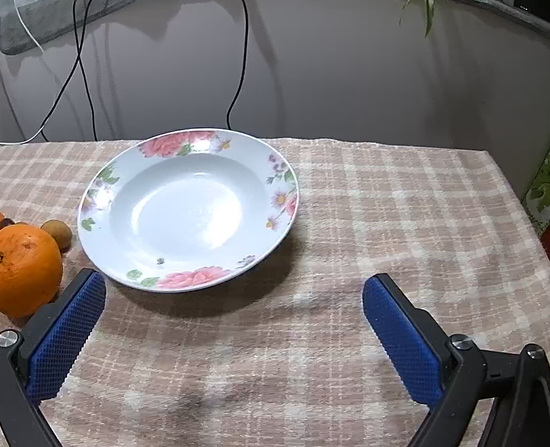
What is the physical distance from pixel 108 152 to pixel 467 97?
57.0 centimetres

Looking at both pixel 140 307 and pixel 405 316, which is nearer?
pixel 405 316

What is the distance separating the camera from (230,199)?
0.867ft

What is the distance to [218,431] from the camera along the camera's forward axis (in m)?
0.148

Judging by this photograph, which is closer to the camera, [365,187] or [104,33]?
[365,187]

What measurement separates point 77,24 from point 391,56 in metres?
0.487

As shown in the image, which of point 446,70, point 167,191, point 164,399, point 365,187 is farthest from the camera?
point 446,70

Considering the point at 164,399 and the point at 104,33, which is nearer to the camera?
the point at 164,399

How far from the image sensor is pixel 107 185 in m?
0.243

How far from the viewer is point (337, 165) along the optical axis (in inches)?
12.30

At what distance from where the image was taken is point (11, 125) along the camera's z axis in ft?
1.454

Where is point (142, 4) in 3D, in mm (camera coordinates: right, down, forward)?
(-179, -306, 329)

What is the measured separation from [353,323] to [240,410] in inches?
3.60

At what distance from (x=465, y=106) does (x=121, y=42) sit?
587mm

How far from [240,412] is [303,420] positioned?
36 mm

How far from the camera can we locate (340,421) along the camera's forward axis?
0.503 feet

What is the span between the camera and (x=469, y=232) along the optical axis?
9.97 inches

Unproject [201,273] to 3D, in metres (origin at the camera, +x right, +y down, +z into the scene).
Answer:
(-0.046, 0.032, 0.195)

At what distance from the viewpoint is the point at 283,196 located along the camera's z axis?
0.241 meters

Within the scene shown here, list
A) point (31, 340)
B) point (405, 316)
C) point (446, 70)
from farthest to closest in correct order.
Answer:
point (446, 70) → point (405, 316) → point (31, 340)

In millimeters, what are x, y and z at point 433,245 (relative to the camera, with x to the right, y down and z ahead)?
(137, 22, 243)

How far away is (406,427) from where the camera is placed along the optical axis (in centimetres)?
14.7

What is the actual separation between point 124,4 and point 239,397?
46.8 cm
